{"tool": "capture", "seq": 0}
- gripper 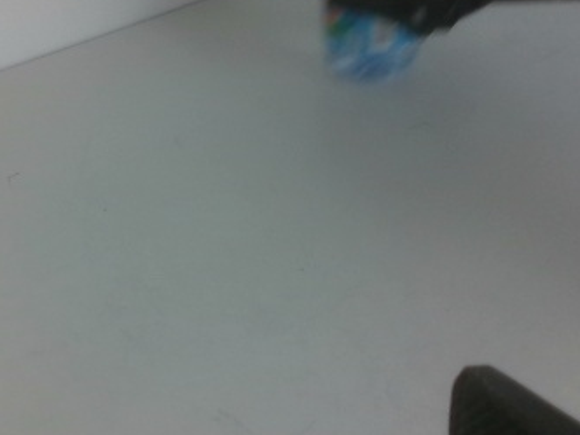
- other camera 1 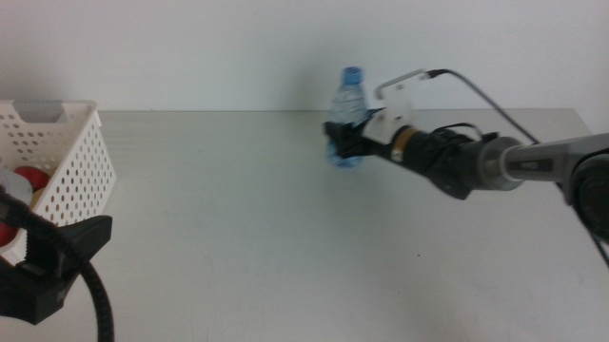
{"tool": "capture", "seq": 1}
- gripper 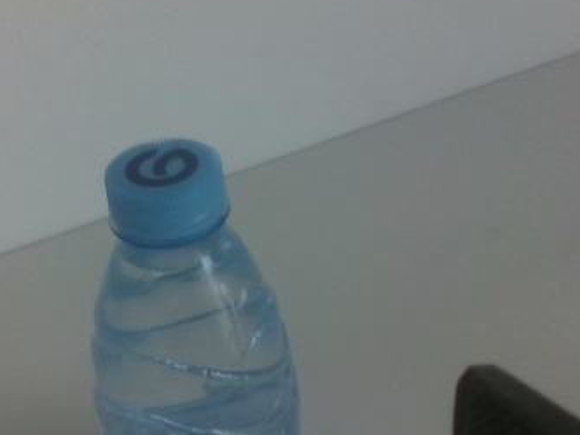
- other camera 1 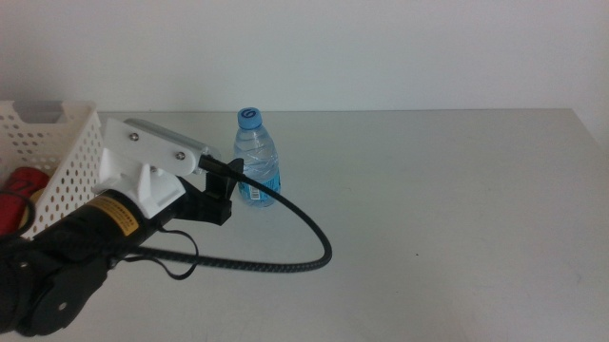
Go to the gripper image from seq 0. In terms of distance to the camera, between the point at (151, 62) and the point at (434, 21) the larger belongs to the point at (151, 62).
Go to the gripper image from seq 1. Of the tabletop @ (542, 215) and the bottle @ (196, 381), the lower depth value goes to the bottle.
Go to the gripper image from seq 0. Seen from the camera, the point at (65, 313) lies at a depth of 44.5 cm.
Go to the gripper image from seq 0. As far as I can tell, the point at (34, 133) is 55.1 cm from the camera.
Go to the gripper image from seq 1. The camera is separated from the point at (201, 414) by 22.7 cm.
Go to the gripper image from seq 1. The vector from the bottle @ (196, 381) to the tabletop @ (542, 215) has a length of 31.0 cm.
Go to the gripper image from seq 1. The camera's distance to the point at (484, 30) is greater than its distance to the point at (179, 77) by 10.4 cm.
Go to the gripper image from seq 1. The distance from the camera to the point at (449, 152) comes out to 53.9 cm.
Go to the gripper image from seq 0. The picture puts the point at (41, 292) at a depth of 45.7 cm.
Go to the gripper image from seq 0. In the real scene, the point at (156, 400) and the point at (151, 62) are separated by 29.2 cm, point to point.
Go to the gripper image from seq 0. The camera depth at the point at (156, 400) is 40.6 cm.
